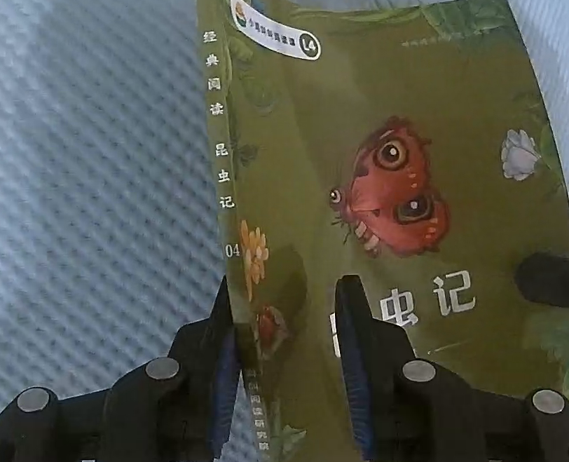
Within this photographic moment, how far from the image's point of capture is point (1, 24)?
117 millimetres

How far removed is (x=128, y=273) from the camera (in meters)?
0.137

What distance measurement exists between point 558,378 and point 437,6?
0.172 meters

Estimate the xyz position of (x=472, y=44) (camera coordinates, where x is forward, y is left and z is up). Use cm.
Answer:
(16.0, -8.2, 7.8)

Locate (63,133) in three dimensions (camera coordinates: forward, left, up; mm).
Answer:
(129, 75, 31)

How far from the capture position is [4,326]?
0.120 metres

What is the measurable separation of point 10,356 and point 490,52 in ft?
0.724

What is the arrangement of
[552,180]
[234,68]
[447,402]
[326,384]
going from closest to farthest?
[447,402] → [234,68] → [326,384] → [552,180]

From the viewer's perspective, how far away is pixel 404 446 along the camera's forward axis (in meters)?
0.071

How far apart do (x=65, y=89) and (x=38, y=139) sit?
20mm

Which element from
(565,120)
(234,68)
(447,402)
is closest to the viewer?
(447,402)

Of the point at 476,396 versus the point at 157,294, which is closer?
the point at 476,396

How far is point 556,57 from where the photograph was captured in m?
0.239

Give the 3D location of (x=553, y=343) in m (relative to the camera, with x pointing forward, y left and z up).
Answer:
(0.155, -0.114, -0.052)

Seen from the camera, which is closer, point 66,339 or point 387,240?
point 66,339

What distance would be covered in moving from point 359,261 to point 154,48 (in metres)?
0.108

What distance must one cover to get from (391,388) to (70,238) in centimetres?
10.8

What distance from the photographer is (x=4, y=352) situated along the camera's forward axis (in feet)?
0.392

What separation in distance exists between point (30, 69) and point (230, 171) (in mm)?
88

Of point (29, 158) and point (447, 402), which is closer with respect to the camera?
point (447, 402)

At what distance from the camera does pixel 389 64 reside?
0.162 m

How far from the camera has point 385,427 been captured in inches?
2.83

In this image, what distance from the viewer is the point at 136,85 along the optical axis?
0.138m
